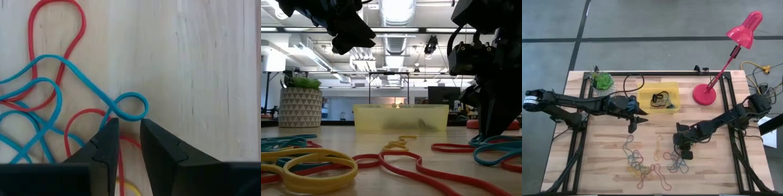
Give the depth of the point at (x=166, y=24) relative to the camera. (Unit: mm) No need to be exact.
113 millimeters

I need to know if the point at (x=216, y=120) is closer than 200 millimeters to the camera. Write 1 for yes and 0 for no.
1

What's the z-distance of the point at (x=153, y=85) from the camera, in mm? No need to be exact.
112 millimeters

